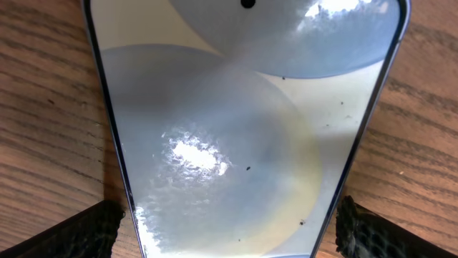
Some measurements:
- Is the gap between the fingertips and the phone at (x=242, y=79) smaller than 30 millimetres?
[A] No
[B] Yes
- A
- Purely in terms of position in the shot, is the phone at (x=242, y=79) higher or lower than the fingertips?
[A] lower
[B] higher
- B
